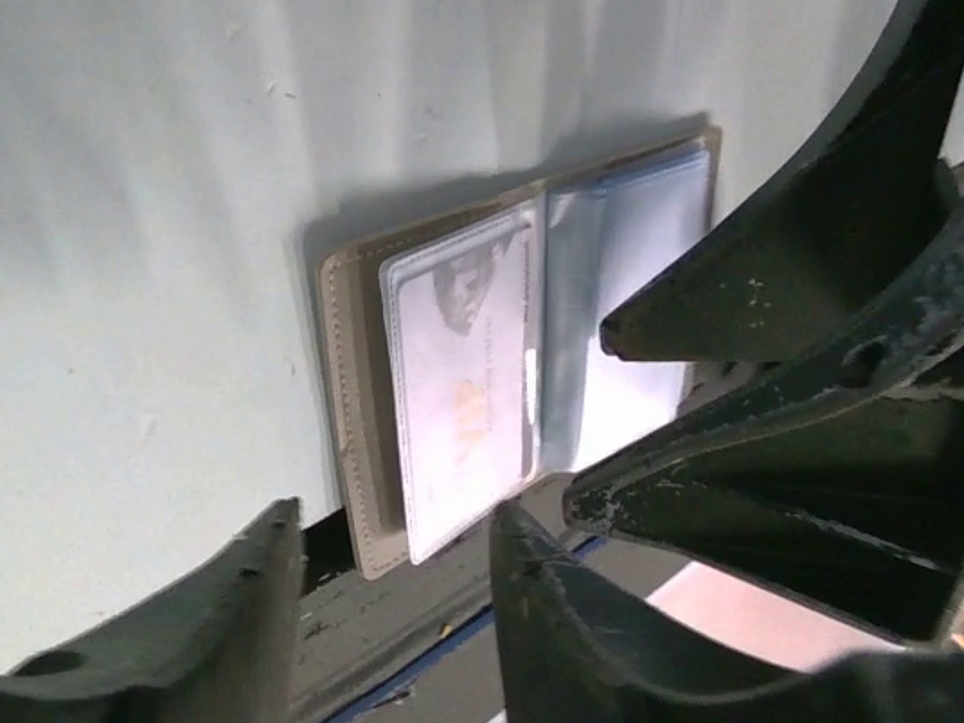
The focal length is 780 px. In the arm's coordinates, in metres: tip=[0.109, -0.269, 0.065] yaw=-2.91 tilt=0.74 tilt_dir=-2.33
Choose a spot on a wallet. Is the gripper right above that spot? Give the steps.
Wallet: at (484, 400)
Spot straight below the gripper: (250, 410)
Gap right in the picture ~ 0.071 m
Gap up in the picture ~ -0.016 m
Picture right, in the arm's axes = (cos(yaw), sin(yaw)) = (cos(-2.91), sin(-2.91)) = (-0.973, -0.230)
Picture up, in the arm's axes = (-sin(yaw), cos(yaw)) = (0.230, -0.973)
Move = gap right * picture right + gap up * picture up = 0.071 * (-0.973, -0.230) + (-0.016) * (0.230, -0.973) = (-0.073, -0.001) m
Target = tip + move = (0.109, -0.269) + (-0.073, -0.001) = (0.036, -0.270) m
Distance to move = sqrt((-0.073)**2 + (-0.001)**2) = 0.073 m
Lined up (within 0.02 m)? 0.073 >= 0.02, so no
